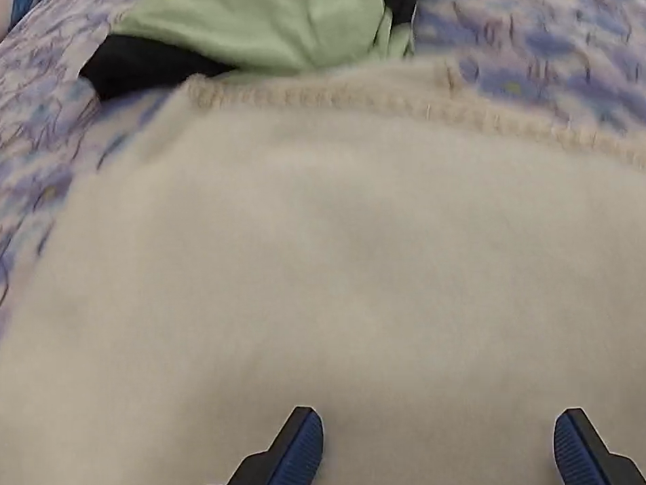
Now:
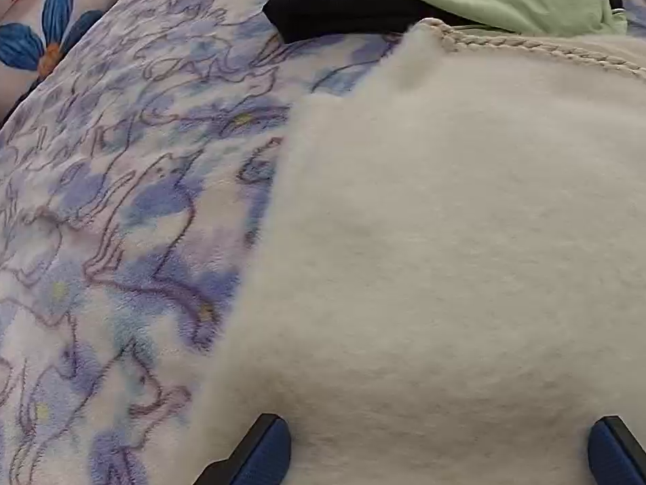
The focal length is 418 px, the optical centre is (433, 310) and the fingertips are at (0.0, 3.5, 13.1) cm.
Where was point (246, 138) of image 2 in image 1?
[49, 211]
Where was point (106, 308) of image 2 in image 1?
out of view
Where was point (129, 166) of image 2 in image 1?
out of view
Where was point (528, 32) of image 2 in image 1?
[291, 71]
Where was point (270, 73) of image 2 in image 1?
[77, 141]
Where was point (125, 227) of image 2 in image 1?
out of view
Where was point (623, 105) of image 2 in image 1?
[343, 144]
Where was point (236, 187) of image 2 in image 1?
[34, 261]
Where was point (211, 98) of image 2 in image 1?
[34, 168]
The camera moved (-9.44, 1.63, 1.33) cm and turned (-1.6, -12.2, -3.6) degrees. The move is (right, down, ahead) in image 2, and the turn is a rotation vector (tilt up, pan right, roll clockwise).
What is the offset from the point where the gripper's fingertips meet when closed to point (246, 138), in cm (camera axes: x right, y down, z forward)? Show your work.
Match in image 1: (49, 211)
Lens distortion: too large to triangulate
Estimated depth ≈ 21.2 cm
Right of the camera ≈ -10.9 cm
Down from the camera ≈ -10.0 cm
From the fingertips = (right, down, depth) − fingertips = (-10.9, -10.0, 21.2) − (0.0, 3.5, 13.1) = (-10.9, -13.5, 8.1) cm
Between the fingers? no
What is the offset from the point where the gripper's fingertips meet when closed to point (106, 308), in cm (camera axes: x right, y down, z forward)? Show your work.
Match in image 1: out of view, so can't triangulate
Estimated depth ≈ 16.4 cm
Right of the camera ≈ -16.5 cm
Down from the camera ≈ -0.1 cm
From the fingertips = (right, down, depth) − fingertips = (-16.5, -0.1, 16.4) − (0.0, 3.5, 13.1) = (-16.5, -3.6, 3.3) cm
Between the fingers? no
